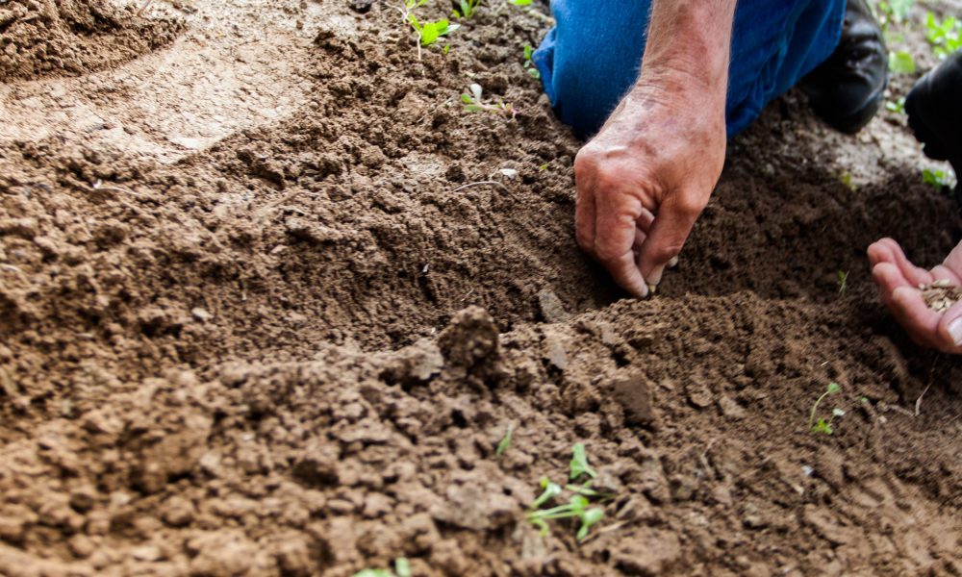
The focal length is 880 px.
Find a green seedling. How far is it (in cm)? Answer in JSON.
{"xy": [573, 501], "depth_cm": 50.3}
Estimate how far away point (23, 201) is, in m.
0.56
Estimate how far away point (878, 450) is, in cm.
60.8
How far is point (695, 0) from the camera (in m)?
0.67
